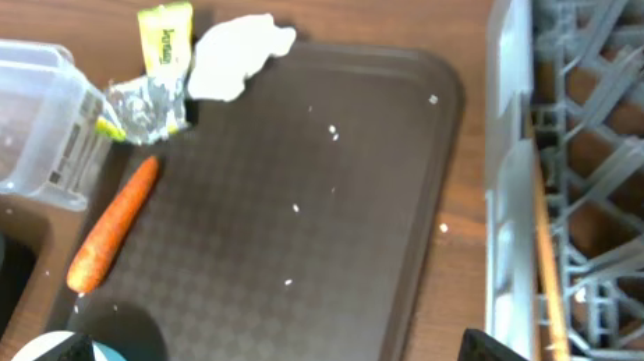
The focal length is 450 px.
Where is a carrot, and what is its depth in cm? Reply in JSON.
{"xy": [91, 264], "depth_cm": 39.0}
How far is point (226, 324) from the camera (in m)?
0.361
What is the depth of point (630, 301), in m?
0.270
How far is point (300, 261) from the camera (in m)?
0.357
